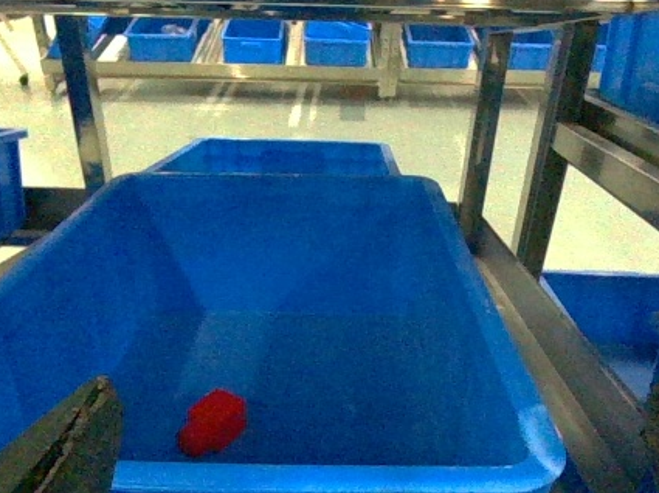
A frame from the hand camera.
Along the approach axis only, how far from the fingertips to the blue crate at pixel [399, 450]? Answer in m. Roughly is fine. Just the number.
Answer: 0.29
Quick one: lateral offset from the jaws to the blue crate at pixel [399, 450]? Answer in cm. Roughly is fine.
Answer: right 5
